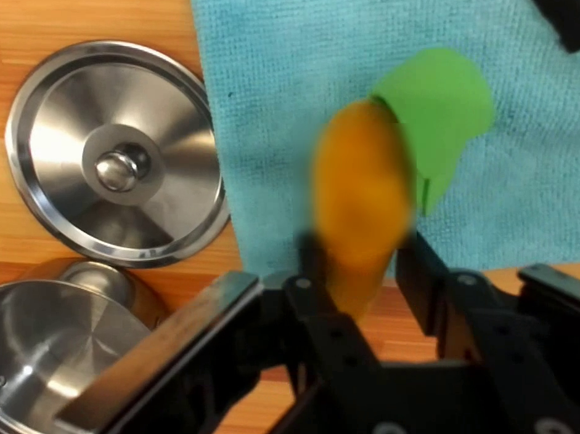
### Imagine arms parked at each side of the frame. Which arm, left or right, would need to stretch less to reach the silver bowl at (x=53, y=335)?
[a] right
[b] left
b

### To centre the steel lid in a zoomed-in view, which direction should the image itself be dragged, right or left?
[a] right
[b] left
a

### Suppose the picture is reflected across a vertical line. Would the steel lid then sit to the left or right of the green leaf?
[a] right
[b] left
a

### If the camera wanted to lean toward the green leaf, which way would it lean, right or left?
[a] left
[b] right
b

